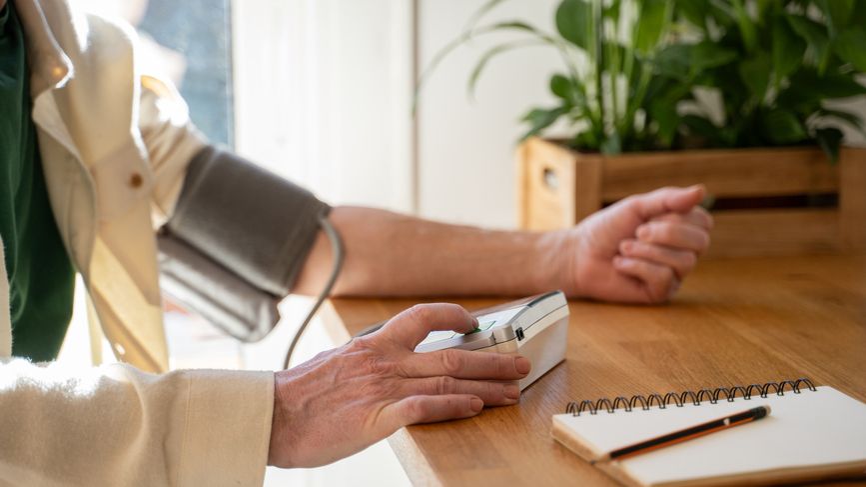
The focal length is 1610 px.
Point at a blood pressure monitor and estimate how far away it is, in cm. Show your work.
Location: (514, 333)
Opposite edges: (415, 349), (566, 327)
Size in pixels = sqrt((566 - 415)^2 + (349 - 327)^2) = 153 px
Real size: about 11.1 cm
Distance from the camera = focal length * real size / size in pixels = 1610 * 11.1 / 153 = 116.8 cm
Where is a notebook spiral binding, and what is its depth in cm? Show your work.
Location: (685, 397)
Opposite edges: (565, 409), (813, 385)
Size in pixels = sqrt((813 - 565)^2 + (409 - 385)^2) = 249 px
Real size: about 16.9 cm
Distance from the camera = focal length * real size / size in pixels = 1610 * 16.9 / 249 = 109.3 cm
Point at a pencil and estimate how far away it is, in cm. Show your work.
Location: (688, 434)
Opposite edges: (598, 460), (768, 410)
Size in pixels = sqrt((768 - 598)^2 + (460 - 410)^2) = 177 px
Real size: about 11.1 cm
Distance from the camera = focal length * real size / size in pixels = 1610 * 11.1 / 177 = 101.0 cm
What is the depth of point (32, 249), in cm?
140.3
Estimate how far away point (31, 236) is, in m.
1.398
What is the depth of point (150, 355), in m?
1.499
